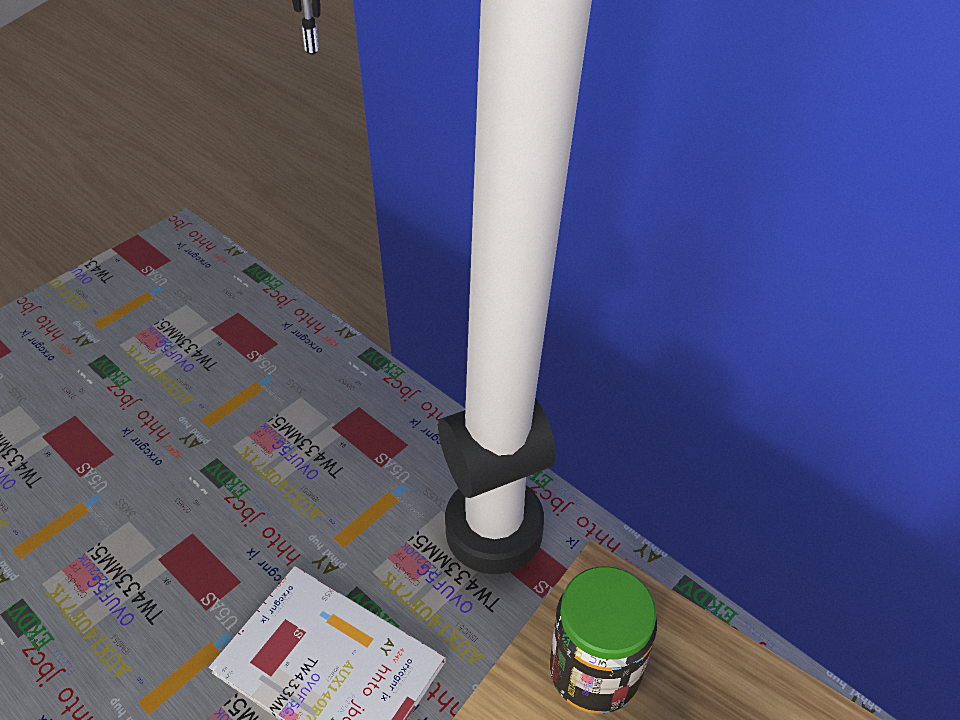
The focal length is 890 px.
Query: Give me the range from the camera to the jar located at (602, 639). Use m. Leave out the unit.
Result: 0.696
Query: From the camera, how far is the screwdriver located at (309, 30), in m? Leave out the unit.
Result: 0.954
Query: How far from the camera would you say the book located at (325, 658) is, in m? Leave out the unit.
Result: 0.799
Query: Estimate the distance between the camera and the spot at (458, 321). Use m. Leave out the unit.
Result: 1.608
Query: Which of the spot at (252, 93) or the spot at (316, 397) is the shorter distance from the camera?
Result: spot at (316, 397)
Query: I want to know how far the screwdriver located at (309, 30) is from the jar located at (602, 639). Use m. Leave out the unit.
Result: 0.685
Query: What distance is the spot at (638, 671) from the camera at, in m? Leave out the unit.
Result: 0.730
